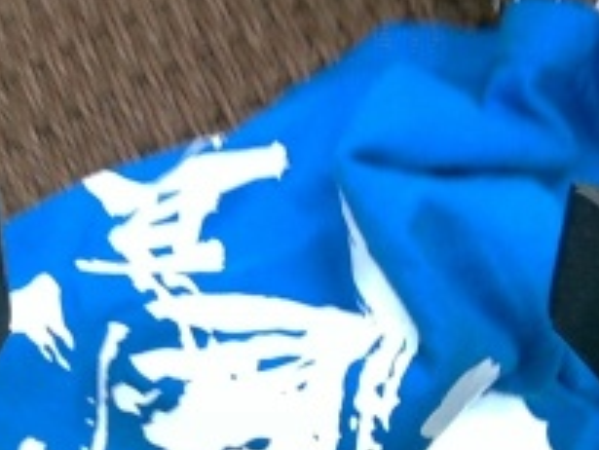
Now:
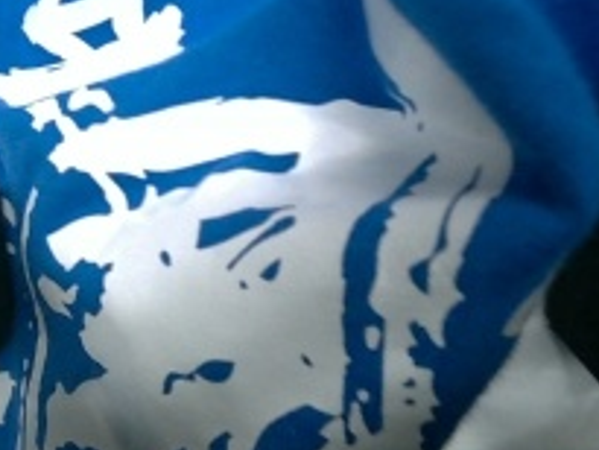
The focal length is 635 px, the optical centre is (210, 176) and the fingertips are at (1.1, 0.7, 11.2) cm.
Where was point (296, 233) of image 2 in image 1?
[315, 368]
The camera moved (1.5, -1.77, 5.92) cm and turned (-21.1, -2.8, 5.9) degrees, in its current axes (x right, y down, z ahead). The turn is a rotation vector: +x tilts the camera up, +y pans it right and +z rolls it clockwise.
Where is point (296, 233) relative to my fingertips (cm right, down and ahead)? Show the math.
Same point in image 1: (315, 368)
Lens distortion: small
With the camera's turn undone = (315, 368) rotated by (21.1, 2.8, -5.9) degrees = (350, 117)
Parallax in y = 117 - 233 = -116 px
Pixels from centre = 117 - 176 = -59 px
Depth = (focal length * move down - pixels from centre * move ahead) / parallax = (635 * (-1.77) - (-59) * 5.92) / (-116) = (-1123.95 - (-349.28)) / (-116) = -774.67 / (-116) = 6.7 cm
Right of the camera = (x - centre x) * depth / focal length = (296 - 210) * 6.7 / 635 = 0.9 cm
Down from the camera = (y - centre y) * depth / focal length = (233 - 176) * 6.7 / 635 = 0.6 cm
Offset = (right, down, depth) - fingertips = (0.9, 0.6, 6.7) - (1.1, 0.7, 11.2) = (-0.2, -0.1, -4.5) cm
Between the fingers? maybe
